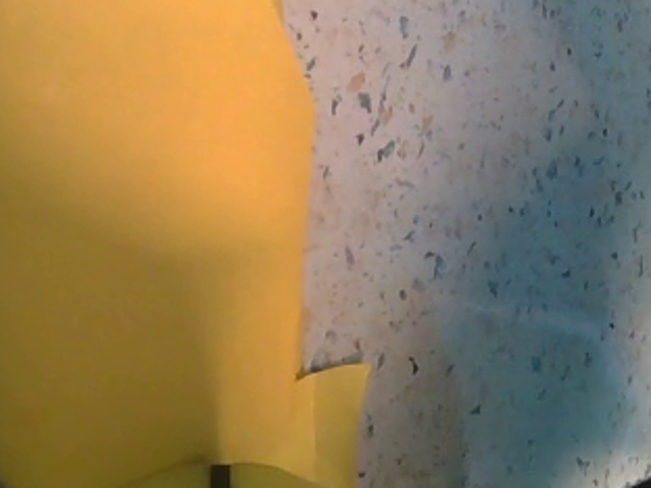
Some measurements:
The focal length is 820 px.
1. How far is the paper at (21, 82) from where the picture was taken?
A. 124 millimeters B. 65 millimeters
B. 65 millimeters
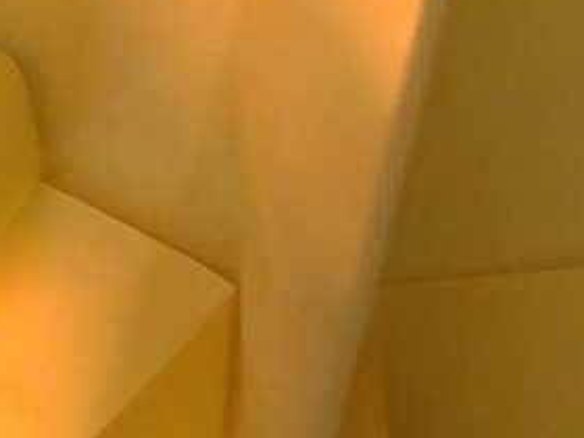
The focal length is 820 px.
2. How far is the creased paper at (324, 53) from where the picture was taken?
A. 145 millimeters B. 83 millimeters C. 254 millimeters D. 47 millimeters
B. 83 millimeters
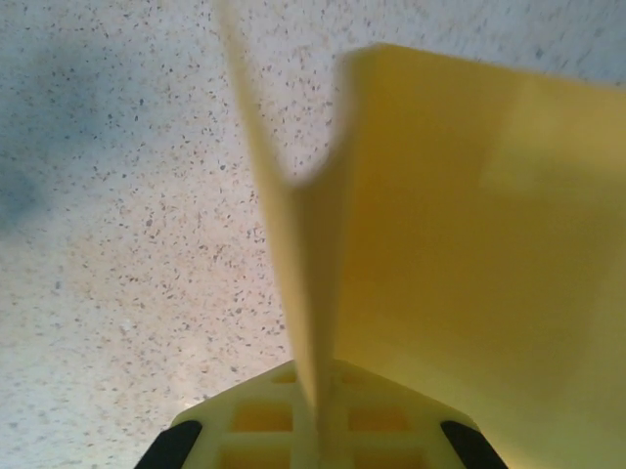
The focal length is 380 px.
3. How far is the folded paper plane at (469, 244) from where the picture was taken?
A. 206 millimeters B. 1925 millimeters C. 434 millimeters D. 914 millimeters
A. 206 millimeters
